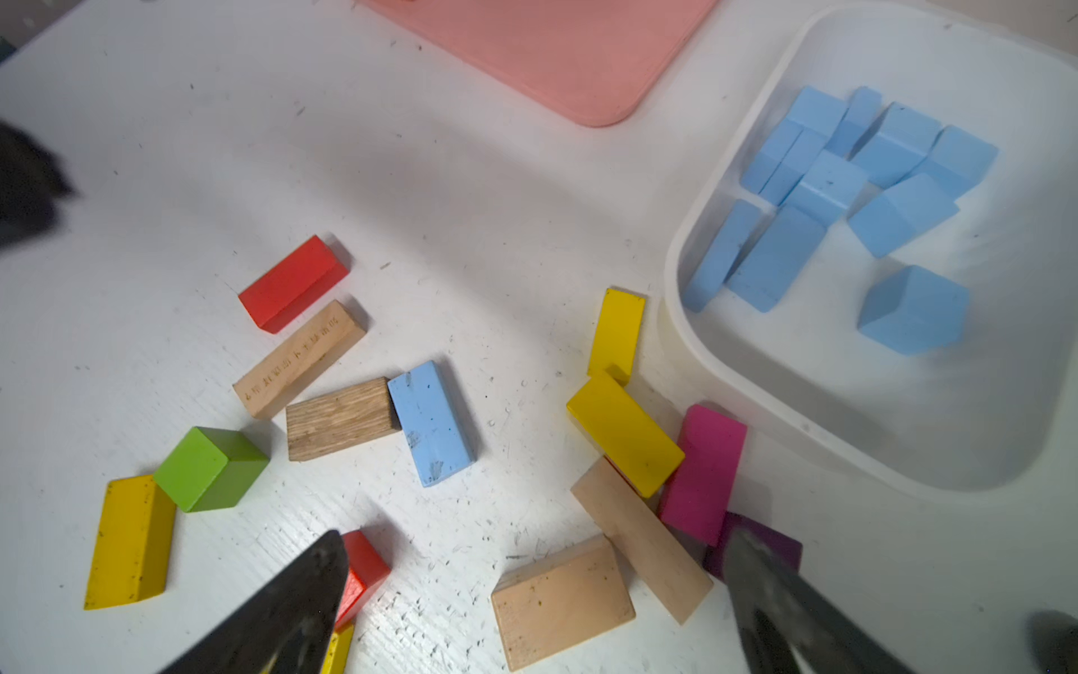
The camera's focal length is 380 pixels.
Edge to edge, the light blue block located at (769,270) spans three centimetres.
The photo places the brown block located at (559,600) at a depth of seventeen centimetres.
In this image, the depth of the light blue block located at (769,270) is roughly twenty-two centimetres.
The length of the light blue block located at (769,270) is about six centimetres.
